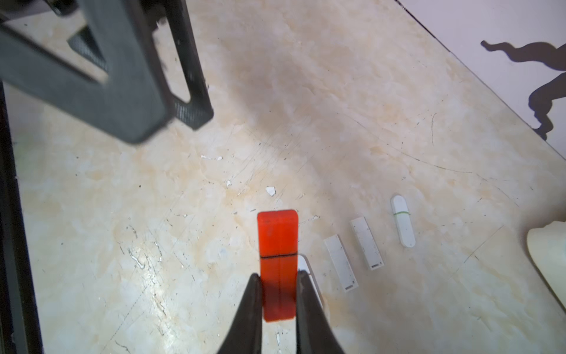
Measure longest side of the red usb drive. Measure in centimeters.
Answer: It measures roughly 5.0 cm.
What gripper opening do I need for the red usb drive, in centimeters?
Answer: I'd say 1.6 cm.
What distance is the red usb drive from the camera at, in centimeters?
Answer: 8.4 cm.
